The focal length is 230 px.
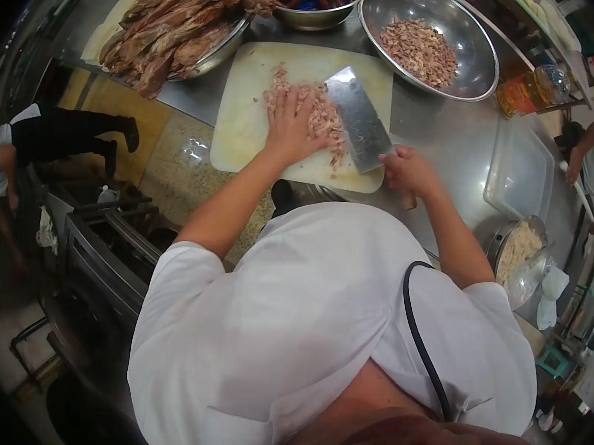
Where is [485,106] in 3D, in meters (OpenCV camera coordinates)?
(0.561, -0.343, 0.440)

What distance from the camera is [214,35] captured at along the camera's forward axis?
13.06 inches

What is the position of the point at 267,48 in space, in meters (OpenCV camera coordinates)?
(-0.076, -0.423, 0.433)

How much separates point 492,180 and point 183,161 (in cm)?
165.0

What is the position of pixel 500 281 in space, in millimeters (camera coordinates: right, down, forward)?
(633, 193, 483)

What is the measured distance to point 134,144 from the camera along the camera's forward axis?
1.380 meters

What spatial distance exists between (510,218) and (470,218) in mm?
181

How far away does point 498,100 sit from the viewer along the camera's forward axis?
0.426 metres

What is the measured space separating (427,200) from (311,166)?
0.812 ft

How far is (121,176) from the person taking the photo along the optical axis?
4.603ft

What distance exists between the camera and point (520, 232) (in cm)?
41.8

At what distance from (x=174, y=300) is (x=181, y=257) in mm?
76

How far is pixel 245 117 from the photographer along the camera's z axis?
0.467 m

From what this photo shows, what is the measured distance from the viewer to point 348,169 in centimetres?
46.9

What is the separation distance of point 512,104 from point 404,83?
378 mm

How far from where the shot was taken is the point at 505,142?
428 millimetres

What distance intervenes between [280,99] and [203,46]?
0.208 m

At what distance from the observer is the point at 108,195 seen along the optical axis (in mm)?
993
